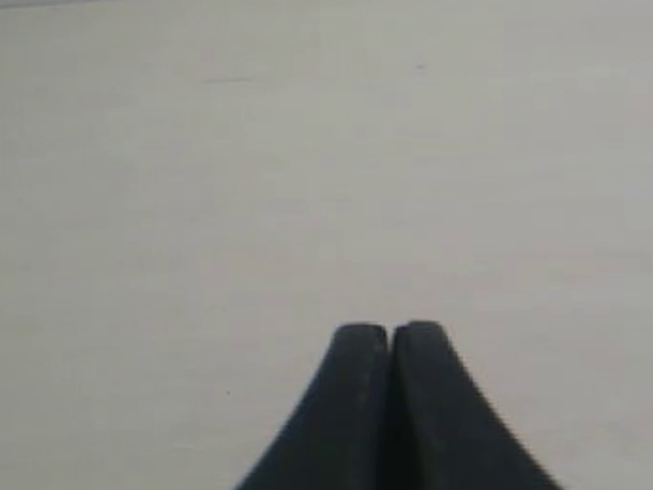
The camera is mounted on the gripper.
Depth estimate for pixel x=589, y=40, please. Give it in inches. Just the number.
22.8
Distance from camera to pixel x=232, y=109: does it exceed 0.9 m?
Nope.
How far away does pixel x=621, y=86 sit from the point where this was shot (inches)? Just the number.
20.9
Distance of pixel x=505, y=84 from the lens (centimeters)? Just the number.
54.4
